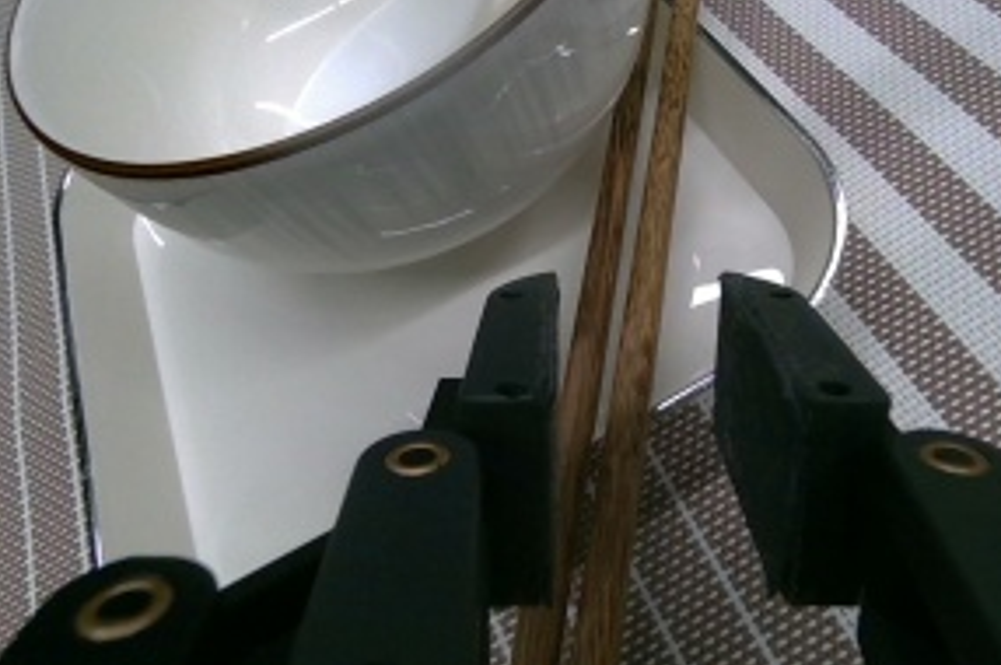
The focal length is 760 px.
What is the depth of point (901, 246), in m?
0.147
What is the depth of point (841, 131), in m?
0.163
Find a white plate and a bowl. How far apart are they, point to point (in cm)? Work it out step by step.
White plate: pixel (250, 369), depth ≈ 17.1 cm
Bowl: pixel (323, 54), depth ≈ 17.0 cm
Gap across the image ≈ 7.3 cm
Depth gap = 17.1 - 17.0 = 0.1 cm
Straight-line distance = sqrt(gap across the image^2 + depth gap^2) = sqrt(7.3^2 + 0.1^2) = 7.3 cm
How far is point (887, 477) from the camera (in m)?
0.070
